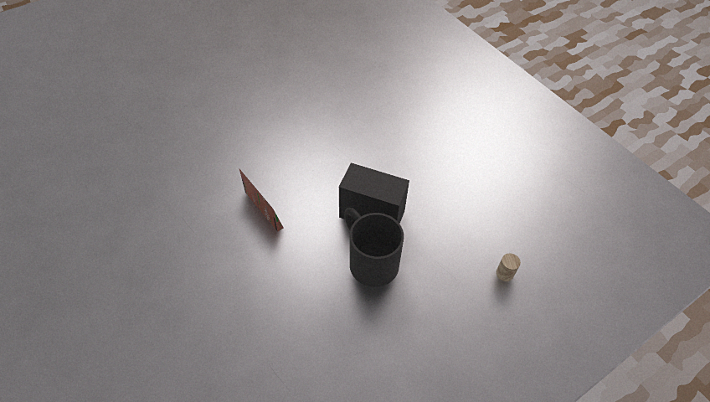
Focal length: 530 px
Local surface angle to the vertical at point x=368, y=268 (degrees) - 0 deg
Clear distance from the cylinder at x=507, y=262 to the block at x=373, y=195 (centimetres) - 15 centimeters
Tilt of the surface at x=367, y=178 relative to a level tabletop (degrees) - 0 deg
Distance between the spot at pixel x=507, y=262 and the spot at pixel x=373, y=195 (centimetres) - 20 centimeters
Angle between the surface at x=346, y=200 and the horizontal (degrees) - 90 deg
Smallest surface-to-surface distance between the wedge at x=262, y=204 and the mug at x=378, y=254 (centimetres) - 9 centimeters
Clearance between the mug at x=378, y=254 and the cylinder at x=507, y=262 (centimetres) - 13 centimeters
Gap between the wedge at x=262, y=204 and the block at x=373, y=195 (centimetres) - 8 centimeters
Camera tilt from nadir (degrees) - 36 deg
